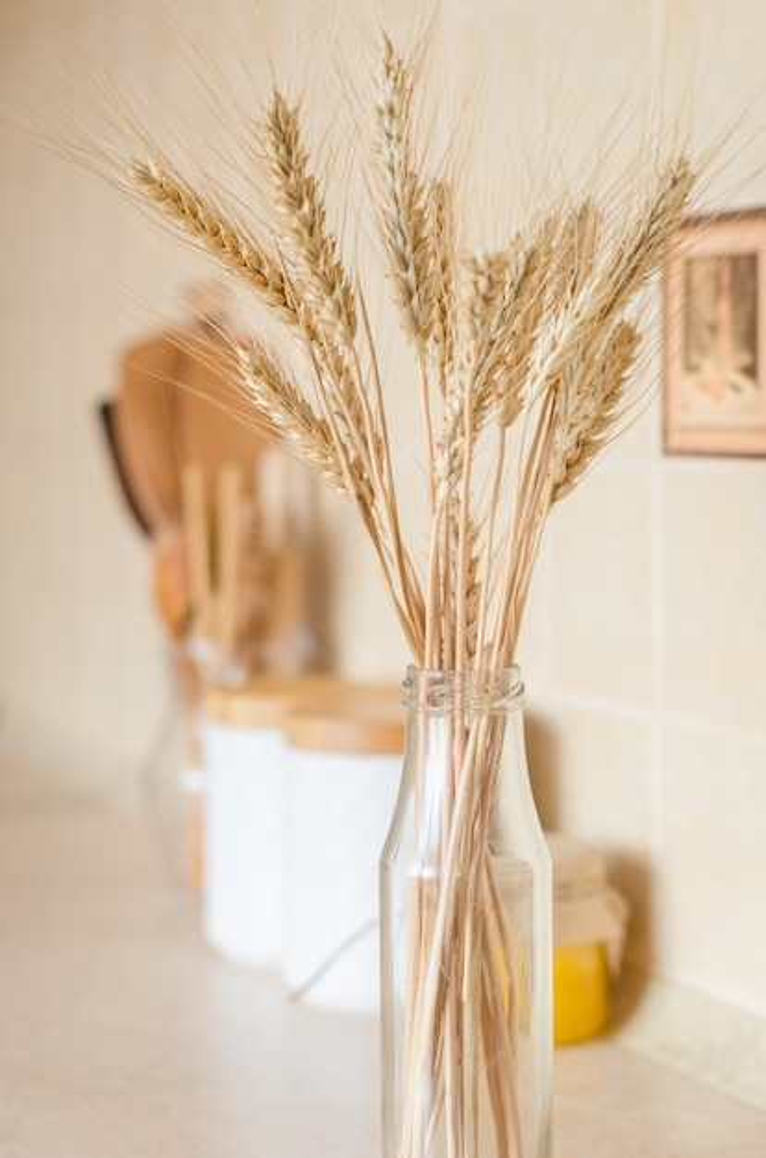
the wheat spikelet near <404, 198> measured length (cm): 10
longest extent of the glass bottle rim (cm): 4
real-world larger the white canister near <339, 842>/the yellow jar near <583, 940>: white canister
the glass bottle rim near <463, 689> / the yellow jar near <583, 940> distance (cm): 24
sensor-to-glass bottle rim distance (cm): 90
